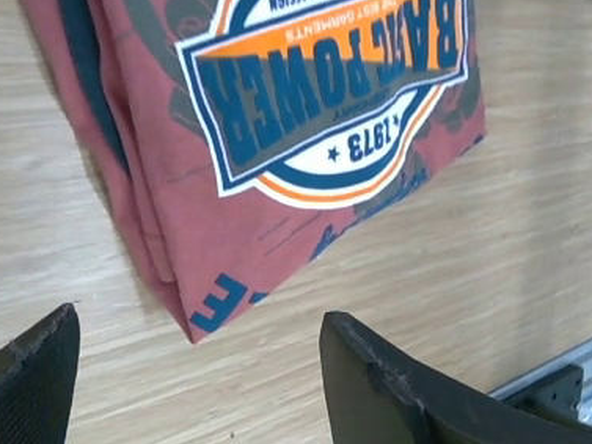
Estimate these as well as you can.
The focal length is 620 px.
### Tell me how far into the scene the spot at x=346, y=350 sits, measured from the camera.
12.3 centimetres

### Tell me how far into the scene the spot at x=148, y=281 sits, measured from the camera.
27.5 centimetres

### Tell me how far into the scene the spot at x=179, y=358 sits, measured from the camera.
29.6 centimetres

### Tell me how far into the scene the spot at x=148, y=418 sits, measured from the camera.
28.9 centimetres

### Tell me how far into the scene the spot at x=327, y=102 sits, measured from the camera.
28.0 centimetres

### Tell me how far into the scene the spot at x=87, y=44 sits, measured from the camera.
23.0 centimetres

